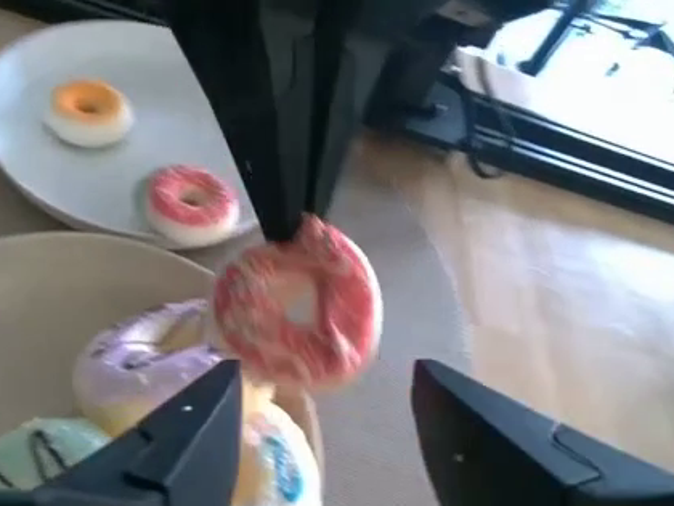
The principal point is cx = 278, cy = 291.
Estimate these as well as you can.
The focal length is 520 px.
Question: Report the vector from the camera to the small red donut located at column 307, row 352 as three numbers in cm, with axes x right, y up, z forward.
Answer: (0.5, -1.6, 13.7)

